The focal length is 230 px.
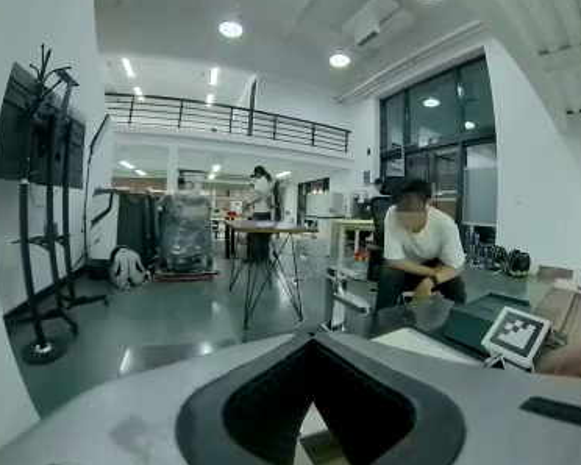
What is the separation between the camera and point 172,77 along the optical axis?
607.6 cm

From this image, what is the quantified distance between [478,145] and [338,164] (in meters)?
3.734

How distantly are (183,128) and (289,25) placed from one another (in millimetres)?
3533

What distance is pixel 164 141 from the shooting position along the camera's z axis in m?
5.000

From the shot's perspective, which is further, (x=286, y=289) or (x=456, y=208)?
(x=456, y=208)

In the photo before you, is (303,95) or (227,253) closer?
(227,253)

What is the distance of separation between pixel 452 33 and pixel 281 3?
144.57 inches

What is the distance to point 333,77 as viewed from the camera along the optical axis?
6.129m

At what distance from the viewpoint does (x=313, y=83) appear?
5985 millimetres

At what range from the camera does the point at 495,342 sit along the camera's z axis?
8.66 inches

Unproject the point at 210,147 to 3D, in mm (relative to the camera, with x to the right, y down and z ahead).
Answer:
(-1974, -2048, 5415)

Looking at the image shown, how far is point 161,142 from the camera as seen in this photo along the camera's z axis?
16.363ft

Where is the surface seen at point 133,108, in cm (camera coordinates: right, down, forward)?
(-401.4, -306.4, 497.2)

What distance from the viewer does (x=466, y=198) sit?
14.016ft

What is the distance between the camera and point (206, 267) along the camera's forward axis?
2.876m

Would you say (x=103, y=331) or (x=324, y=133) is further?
(x=324, y=133)

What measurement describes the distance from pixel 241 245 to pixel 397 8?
5996mm

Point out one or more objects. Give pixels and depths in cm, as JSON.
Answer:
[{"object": "seated person", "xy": [420, 250], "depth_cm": 120.2}]
